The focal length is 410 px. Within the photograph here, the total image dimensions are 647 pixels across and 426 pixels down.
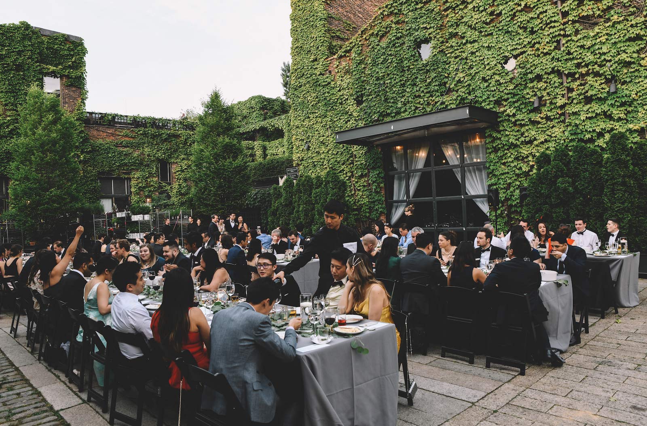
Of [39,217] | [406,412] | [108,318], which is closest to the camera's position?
[406,412]

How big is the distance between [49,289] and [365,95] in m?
12.9

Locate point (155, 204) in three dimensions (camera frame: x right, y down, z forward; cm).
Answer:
(-977, -47, 2406)

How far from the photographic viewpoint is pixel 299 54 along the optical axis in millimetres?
18484

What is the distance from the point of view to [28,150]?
1886 cm

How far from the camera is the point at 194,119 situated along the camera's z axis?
1617 inches

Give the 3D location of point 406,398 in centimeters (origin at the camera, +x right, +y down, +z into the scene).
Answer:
(82, 183, 409)

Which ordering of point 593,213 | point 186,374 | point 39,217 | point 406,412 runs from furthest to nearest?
point 39,217 → point 593,213 → point 406,412 → point 186,374

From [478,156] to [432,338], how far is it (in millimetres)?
8707

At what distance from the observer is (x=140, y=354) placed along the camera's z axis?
12.8 feet

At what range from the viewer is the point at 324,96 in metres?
17.5

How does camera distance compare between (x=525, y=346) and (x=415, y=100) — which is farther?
(x=415, y=100)

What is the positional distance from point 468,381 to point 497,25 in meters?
11.6

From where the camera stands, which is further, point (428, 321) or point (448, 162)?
point (448, 162)

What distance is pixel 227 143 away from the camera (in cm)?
2203

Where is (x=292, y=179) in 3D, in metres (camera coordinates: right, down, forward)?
(-1.37, -1.48, 18.25)

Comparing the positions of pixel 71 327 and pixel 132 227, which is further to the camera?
pixel 132 227

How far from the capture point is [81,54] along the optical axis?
2258 cm

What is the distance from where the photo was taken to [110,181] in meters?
23.6

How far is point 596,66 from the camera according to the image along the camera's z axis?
35.8ft

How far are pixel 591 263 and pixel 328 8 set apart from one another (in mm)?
14827

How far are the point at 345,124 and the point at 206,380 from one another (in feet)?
49.2

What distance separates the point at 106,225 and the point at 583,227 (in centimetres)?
2044
